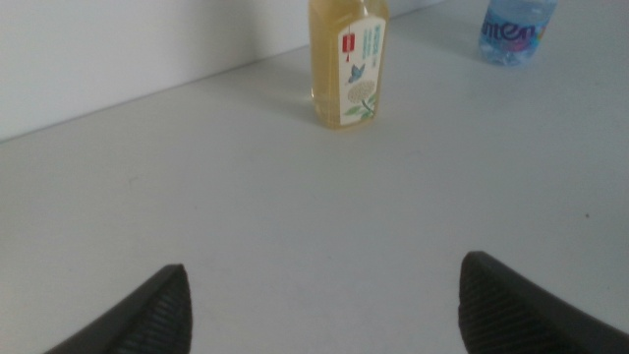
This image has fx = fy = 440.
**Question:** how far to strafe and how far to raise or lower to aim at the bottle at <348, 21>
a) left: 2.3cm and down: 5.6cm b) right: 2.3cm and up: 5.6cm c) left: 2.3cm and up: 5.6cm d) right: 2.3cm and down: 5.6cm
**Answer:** b

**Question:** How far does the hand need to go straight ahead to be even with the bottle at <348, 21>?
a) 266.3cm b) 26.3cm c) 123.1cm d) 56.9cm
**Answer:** b

